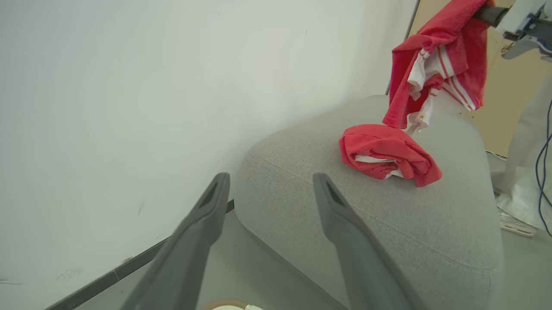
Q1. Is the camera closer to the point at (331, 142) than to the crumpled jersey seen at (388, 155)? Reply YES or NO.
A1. NO

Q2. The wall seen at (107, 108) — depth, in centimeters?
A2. 34.9

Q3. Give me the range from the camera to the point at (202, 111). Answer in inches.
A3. 19.5

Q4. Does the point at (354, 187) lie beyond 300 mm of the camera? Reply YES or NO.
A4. YES

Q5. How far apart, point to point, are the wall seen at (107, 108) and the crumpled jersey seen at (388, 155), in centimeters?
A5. 48.4

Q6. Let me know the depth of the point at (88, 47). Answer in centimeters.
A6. 29.8

